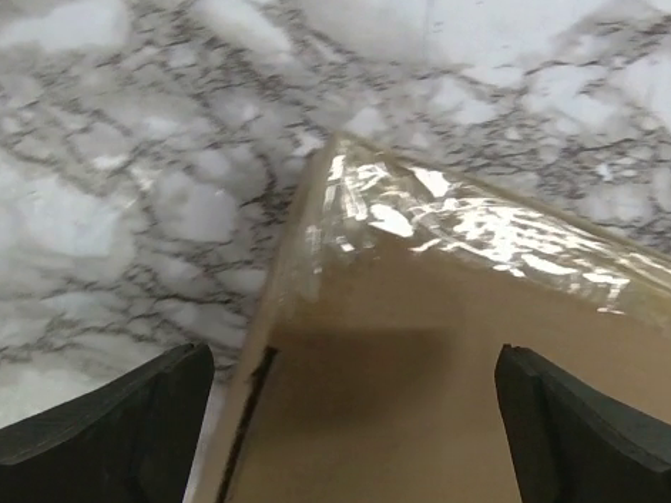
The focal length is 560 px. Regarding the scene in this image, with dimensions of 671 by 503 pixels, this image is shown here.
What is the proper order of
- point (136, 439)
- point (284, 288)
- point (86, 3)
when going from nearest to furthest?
1. point (136, 439)
2. point (284, 288)
3. point (86, 3)

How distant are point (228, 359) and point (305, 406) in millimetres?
65

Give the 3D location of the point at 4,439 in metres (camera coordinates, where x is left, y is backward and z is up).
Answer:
(0.050, -0.086, -0.029)

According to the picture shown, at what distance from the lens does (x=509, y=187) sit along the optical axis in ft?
0.766

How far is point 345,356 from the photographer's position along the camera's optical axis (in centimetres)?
15.9

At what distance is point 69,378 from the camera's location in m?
0.202

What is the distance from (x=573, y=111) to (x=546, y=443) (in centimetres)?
17.5

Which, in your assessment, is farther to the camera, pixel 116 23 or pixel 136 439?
pixel 116 23

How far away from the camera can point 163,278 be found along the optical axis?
8.13 inches

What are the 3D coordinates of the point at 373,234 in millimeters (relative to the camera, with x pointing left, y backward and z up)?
(-11, -159, 5)

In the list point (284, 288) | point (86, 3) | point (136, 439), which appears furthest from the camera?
point (86, 3)

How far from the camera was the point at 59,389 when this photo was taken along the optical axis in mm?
202

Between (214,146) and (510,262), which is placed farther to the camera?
(214,146)

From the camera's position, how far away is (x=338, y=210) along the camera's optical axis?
0.512 feet

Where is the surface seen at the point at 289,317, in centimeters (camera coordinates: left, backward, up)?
(1.2, -15.6, -1.8)

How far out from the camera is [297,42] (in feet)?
0.688

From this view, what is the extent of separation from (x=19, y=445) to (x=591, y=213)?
0.764ft

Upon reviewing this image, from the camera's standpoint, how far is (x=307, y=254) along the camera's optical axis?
0.155 metres

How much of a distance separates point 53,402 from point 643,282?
20.9 cm

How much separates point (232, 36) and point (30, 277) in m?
0.109

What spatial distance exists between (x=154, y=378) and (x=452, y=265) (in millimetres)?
89

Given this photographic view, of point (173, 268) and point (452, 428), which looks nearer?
point (452, 428)

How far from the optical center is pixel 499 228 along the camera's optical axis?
16.7cm
